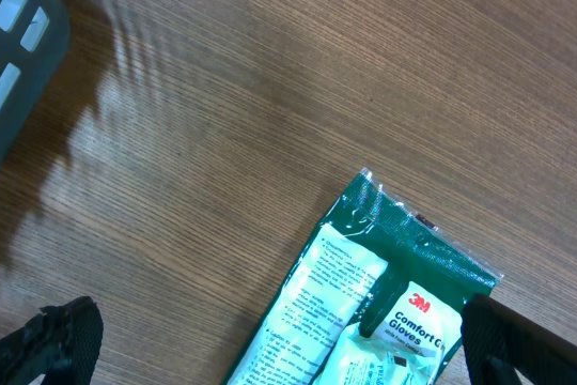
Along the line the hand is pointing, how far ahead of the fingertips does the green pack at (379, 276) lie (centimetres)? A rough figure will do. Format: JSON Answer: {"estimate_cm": 12}
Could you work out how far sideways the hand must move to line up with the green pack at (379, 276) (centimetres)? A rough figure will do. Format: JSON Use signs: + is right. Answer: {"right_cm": 7}
